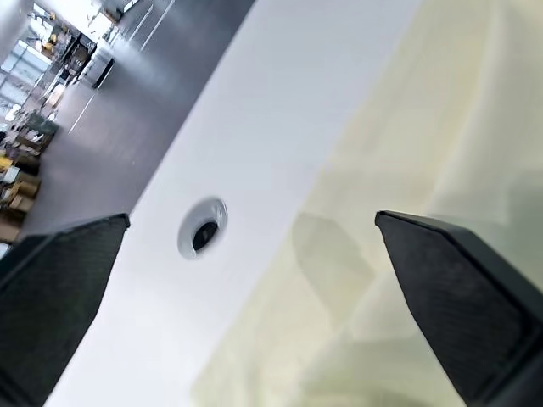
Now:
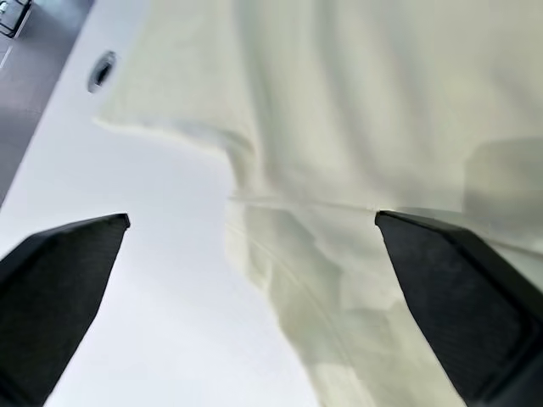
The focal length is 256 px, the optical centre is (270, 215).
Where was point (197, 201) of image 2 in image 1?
out of view
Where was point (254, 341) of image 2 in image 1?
out of view
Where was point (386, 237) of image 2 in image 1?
on the gripper
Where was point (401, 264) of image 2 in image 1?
on the gripper
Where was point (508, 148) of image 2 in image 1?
out of view
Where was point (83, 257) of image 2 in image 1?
on the gripper
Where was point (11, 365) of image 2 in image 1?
on the gripper
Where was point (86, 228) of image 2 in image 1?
on the gripper
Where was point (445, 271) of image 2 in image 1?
on the gripper
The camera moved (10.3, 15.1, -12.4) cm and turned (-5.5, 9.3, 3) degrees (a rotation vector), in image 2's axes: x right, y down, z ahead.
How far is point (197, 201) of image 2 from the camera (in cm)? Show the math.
Same point in image 1: out of view, so can't triangulate
Depth by eye ≈ 20.5 cm
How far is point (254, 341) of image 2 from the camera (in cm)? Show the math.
Same point in image 1: out of view, so can't triangulate
Depth by eye ≈ 14.7 cm
